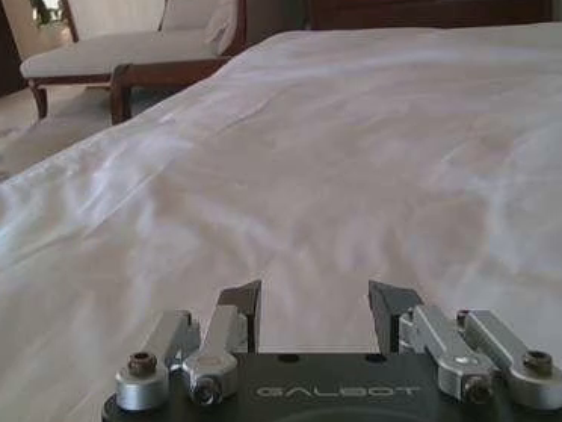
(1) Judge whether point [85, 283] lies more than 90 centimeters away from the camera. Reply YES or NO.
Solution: NO
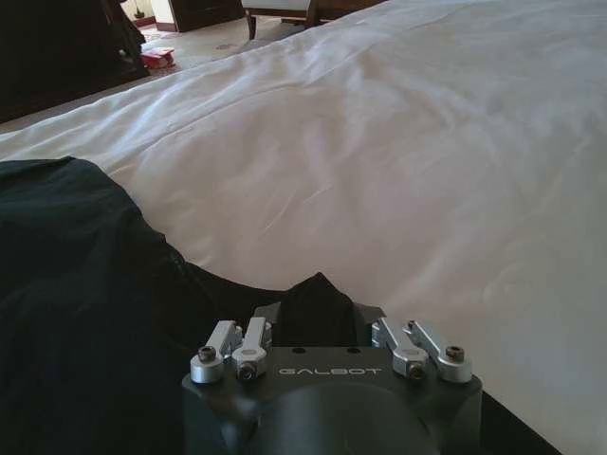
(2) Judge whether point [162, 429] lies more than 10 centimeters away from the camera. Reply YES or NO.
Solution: YES
